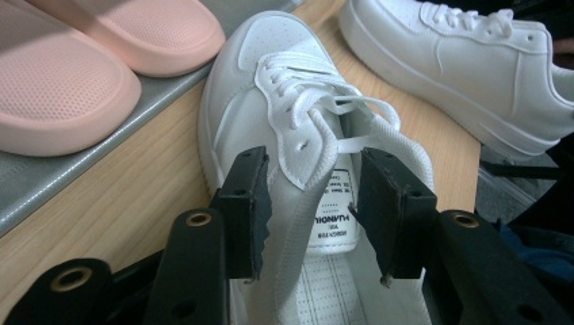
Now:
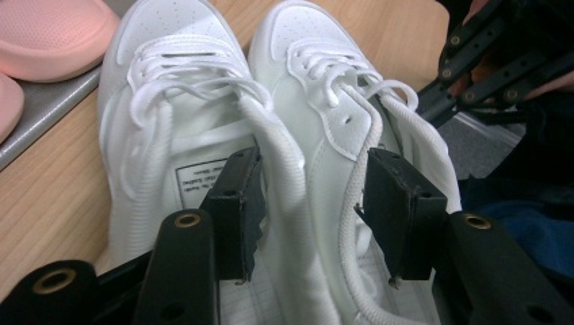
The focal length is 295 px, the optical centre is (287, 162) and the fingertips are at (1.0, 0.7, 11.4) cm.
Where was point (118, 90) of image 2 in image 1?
[242, 92]
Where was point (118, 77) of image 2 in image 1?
[241, 81]
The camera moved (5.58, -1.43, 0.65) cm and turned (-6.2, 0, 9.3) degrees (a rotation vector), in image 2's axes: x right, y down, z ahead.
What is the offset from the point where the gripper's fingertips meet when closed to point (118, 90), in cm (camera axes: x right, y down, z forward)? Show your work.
In image 1: (242, 92)
Lens distortion: small
Corrected for the turn = (242, 92) rotated by (6.2, 0, -9.3) degrees = (227, 66)
Disparity in x = 227 - 118 = 109 px
Pixels from centre = 227 - 287 = -60 px
Depth = (focal length * move right - pixels from centre * move ahead) / disparity = (295 * 5.58 - (-60) * 0.65) / 109 = (1646.1 - (-39)) / 109 = 1685.1 / 109 = 15.5 cm
Right of the camera = (x - centre x) * depth / focal length = (118 - 287) * 15.5 / 295 = -8.9 cm
Down from the camera = (y - centre y) * depth / focal length = (90 - 162) * 15.5 / 295 = -3.8 cm
Offset = (right, down, depth) - fingertips = (-8.9, -3.8, 15.5) - (1.0, 0.7, 11.4) = (-9.9, -4.5, 4.1) cm
Is that point where the fingertips would close? no
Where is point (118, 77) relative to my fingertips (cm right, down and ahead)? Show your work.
In image 1: (241, 81)
Lens distortion: small
Corrected for the turn = (241, 81) rotated by (6.2, 0, -9.3) degrees = (224, 55)
Disparity in x = 224 - 118 = 106 px
Pixels from centre = 224 - 287 = -63 px
Depth = (focal length * move right - pixels from centre * move ahead) / disparity = (295 * 5.58 - (-63) * 0.65) / 106 = (1646.1 - (-40.95)) / 106 = 1687.05 / 106 = 15.9 cm
Right of the camera = (x - centre x) * depth / focal length = (118 - 287) * 15.9 / 295 = -9.1 cm
Down from the camera = (y - centre y) * depth / focal length = (77 - 162) * 15.9 / 295 = -4.6 cm
Offset = (right, down, depth) - fingertips = (-9.1, -4.6, 15.9) - (1.0, 0.7, 11.4) = (-10.1, -5.3, 4.5) cm
Is that point where the fingertips would close? no
